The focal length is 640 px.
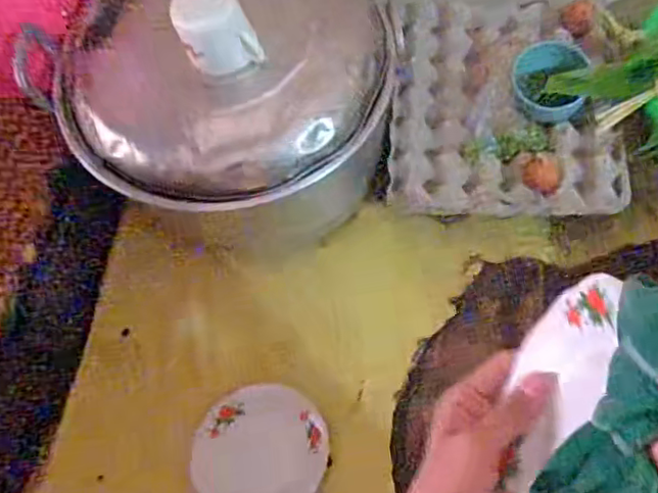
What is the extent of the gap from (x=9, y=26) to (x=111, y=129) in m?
0.163

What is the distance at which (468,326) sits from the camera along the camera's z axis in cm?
83.4

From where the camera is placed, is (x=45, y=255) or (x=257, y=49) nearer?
(x=257, y=49)

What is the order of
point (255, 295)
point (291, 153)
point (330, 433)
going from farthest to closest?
point (255, 295) → point (330, 433) → point (291, 153)

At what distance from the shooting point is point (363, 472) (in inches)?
30.40

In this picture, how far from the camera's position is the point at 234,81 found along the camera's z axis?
28.01 inches

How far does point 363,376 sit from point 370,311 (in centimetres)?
8.6

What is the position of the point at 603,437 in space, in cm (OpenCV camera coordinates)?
(9.9, 6.9, 22.0)

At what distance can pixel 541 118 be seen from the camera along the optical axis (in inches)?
30.76

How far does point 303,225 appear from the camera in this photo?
0.905 metres

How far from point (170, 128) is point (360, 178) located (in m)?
0.284

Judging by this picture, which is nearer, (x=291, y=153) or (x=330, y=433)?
(x=291, y=153)

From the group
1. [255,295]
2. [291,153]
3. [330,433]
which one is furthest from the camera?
[255,295]

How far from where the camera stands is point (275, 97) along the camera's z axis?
70.1 cm

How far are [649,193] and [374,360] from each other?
422mm

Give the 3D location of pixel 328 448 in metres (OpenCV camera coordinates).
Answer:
(0.004, 0.242, 0.778)

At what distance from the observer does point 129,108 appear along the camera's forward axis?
2.382ft

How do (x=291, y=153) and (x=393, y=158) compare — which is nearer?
(x=291, y=153)

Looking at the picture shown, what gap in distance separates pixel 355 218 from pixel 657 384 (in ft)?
2.314

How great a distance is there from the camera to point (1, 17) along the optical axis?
760 mm

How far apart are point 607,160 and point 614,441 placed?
2.050 ft

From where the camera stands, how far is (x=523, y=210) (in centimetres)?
78.7

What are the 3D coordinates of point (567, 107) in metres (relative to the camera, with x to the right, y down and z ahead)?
(0.299, -0.173, 0.767)
